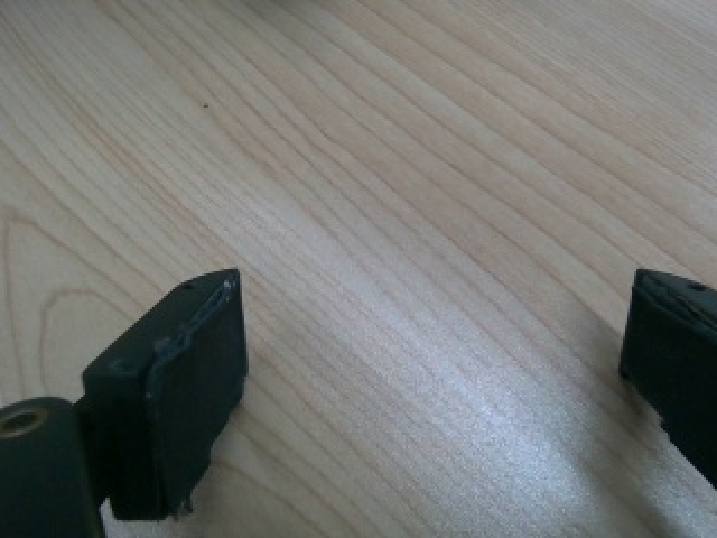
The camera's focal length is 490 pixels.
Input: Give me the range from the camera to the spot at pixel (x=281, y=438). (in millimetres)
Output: Its depth is about 97 mm.
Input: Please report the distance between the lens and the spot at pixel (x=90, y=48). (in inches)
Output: 6.2 in, roughly.
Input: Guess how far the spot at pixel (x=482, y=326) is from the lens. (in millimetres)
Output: Its depth is about 105 mm.
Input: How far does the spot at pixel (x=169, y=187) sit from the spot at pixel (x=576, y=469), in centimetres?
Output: Roughly 11.5 cm in a straight line.
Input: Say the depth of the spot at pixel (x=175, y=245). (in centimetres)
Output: Around 12.0 cm.
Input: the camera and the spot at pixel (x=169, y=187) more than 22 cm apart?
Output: No.
